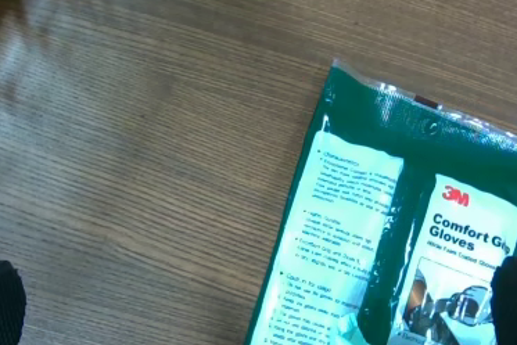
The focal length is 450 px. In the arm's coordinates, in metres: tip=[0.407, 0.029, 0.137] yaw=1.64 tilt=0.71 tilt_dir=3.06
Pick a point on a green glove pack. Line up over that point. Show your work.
Green glove pack: at (404, 227)
Going straight down, the gripper lands at: (221, 257)
Offset right in the picture ~ 0.095 m
Offset up in the picture ~ 0.015 m
Picture right, in the arm's axes = (cos(yaw), sin(yaw)) = (cos(1.64), sin(1.64)) = (-0.069, 0.998)
Picture up, in the arm's axes = (-sin(yaw), cos(yaw)) = (-0.998, -0.069)
Move = offset right * picture right + offset up * picture up = 0.095 * (-0.069, 0.998) + 0.015 * (-0.998, -0.069) = (-0.022, 0.094) m
Target = tip + move = (0.407, 0.029) + (-0.022, 0.094) = (0.385, 0.123) m
Length of the move = sqrt((-0.022)**2 + 0.094**2) = 0.097 m
Already lined up (within 0.02 m)? 0.097 >= 0.02, so no
